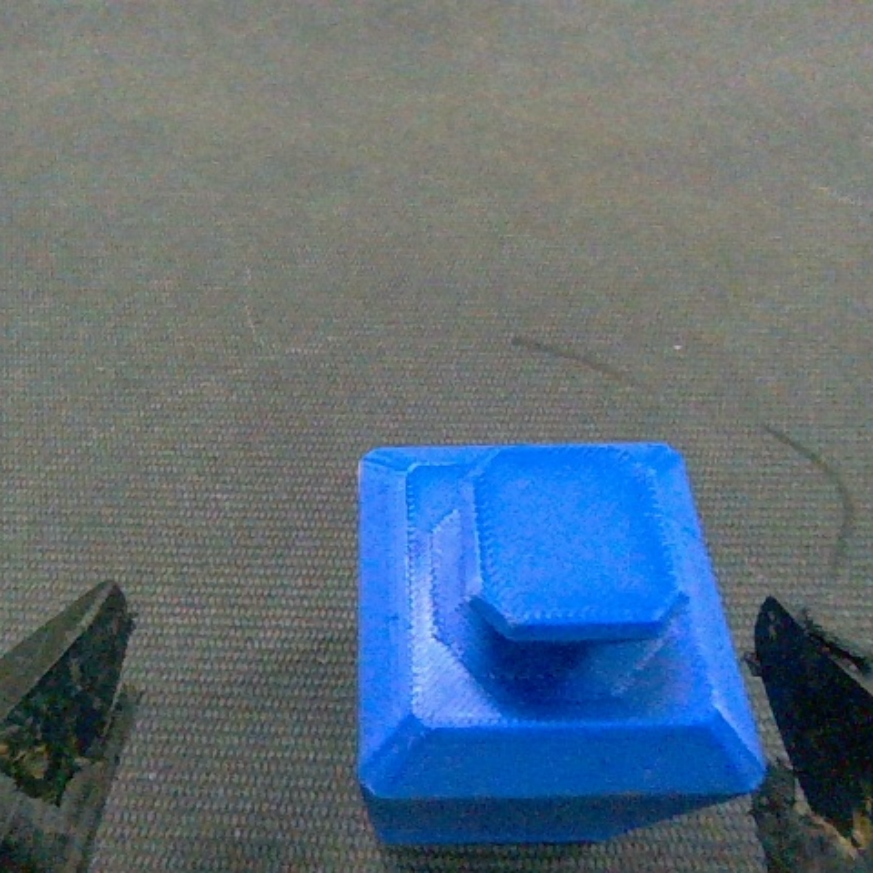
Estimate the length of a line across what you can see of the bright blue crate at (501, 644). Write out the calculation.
True span ≈ 4.1 cm
Edge pixels: (360, 646), (730, 641)
Span in pixels = sqrt((730 - 360)^2 + (646 - 641)^2) = 370 px
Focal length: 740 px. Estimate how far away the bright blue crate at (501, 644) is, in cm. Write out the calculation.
Distance = focal length * true span / span in pixels = 740 * 4.1 / 370 = 8.2 cm
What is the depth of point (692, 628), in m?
0.079
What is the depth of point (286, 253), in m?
0.235
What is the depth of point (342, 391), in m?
0.199
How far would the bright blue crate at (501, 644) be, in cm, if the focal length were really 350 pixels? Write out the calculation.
Distance = focal length * true span / span in pixels = 350 * 4.1 / 370 = 3.9 cm
